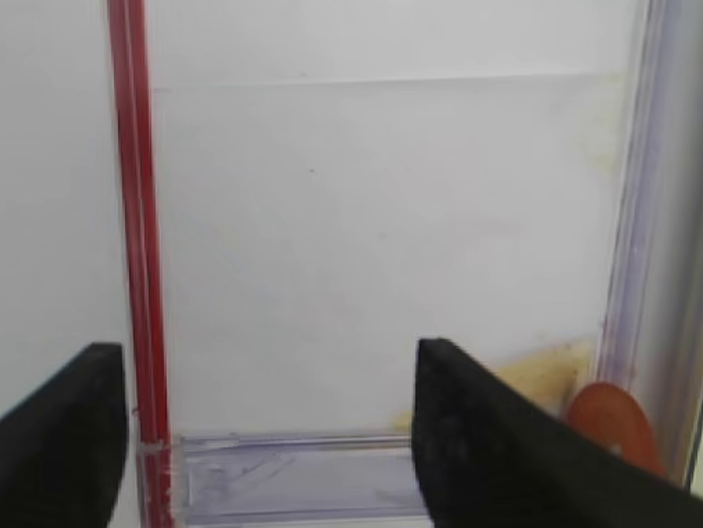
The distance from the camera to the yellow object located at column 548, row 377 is 248 mm.
